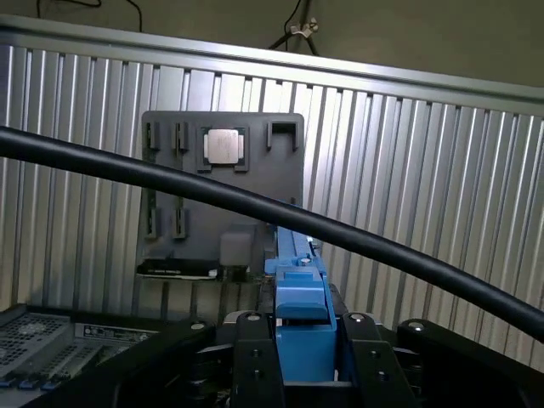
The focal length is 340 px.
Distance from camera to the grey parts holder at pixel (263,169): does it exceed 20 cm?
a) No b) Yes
b
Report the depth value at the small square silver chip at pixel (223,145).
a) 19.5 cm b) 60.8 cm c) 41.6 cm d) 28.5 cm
c
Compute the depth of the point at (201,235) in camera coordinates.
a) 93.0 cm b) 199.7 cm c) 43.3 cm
c
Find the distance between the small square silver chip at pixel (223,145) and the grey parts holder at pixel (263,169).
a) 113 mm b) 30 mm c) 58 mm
c
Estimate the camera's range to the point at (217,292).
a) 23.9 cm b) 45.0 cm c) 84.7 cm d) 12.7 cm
b
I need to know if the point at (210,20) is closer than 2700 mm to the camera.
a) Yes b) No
a
